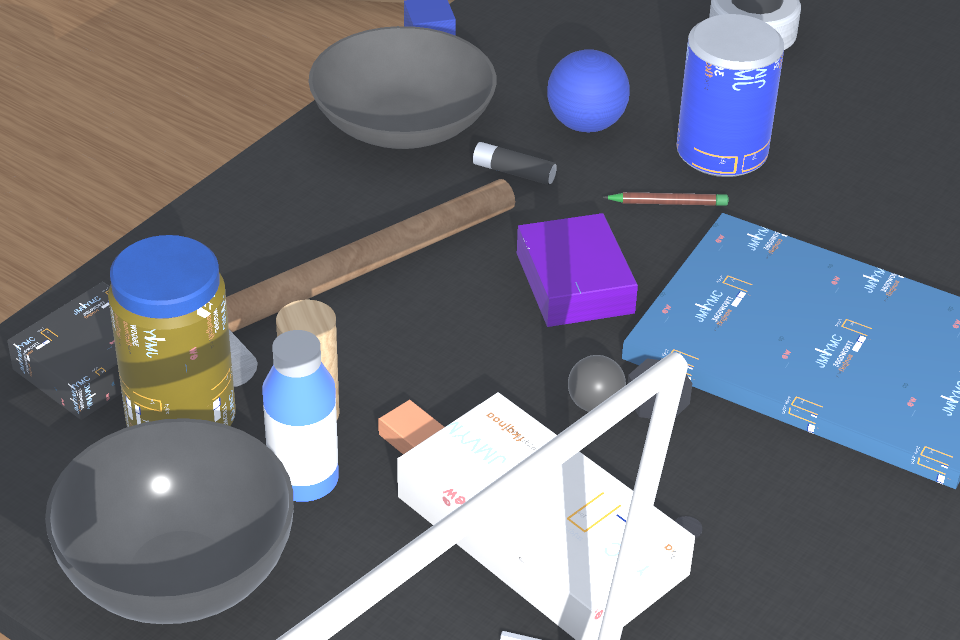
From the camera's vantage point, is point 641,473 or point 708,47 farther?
point 708,47

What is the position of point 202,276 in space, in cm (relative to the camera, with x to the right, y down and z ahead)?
(-17.6, -2.8, 123.2)

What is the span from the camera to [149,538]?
124.1 cm

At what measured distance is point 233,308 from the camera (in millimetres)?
1378

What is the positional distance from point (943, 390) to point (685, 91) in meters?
0.330

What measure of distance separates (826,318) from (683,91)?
238mm

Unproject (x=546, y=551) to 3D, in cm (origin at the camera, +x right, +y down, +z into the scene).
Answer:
(4.1, 14.3, 119.5)

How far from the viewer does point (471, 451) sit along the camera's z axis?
125.8 centimetres

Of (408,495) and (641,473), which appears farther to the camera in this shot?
(408,495)

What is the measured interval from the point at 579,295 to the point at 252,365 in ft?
0.783

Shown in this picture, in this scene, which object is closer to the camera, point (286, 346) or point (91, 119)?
point (286, 346)

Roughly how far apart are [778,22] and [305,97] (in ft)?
4.221

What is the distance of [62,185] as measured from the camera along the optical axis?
266.4 centimetres

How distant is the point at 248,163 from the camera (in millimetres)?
1544

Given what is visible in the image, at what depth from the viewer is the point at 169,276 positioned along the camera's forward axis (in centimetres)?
123.1

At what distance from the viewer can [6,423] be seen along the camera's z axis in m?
1.321

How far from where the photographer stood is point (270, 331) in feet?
4.581
